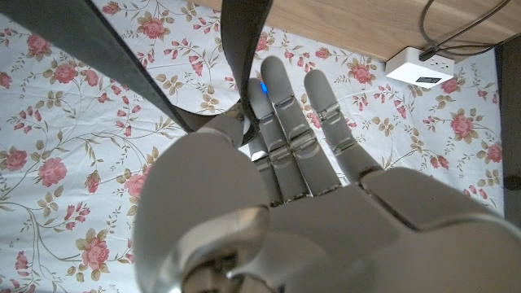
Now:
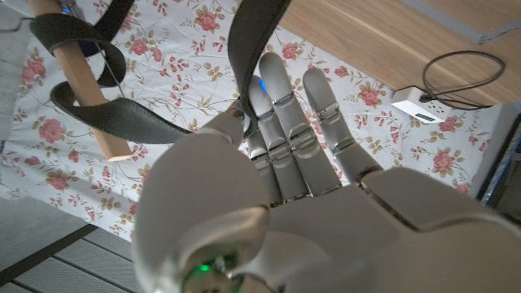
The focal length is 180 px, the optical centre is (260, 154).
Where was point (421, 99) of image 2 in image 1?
[421, 58]
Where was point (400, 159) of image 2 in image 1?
[417, 134]
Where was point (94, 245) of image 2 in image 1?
out of view
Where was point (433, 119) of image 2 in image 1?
[439, 78]
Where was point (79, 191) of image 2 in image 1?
out of view
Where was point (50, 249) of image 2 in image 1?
out of view
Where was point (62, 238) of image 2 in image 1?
out of view
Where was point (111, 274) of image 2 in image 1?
out of view
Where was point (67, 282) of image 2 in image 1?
out of view
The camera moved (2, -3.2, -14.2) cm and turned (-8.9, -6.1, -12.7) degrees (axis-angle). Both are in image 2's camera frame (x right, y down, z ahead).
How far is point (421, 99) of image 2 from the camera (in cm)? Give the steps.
Same point in image 1: (421, 58)
Lens distortion: small, but non-square pixels can throw off triangulation
Depth ≈ 45.6 cm
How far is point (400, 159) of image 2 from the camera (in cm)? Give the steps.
Same point in image 1: (417, 134)
Lens distortion: small
With the camera's turn undone = (417, 134) rotated by (8.9, 6.1, 12.7) degrees = (461, 144)
Shift in x = 461 - 400 = 61 px
Pixels from centre = 461 - 260 = 201 px
Depth = (focal length × move right - pixels from centre × move ahead) / shift = (180 × 2 - 201 × (-14.2)) / 61 = (360 - (-2854.2)) / 61 = 3214.2 / 61 = 52.7 cm
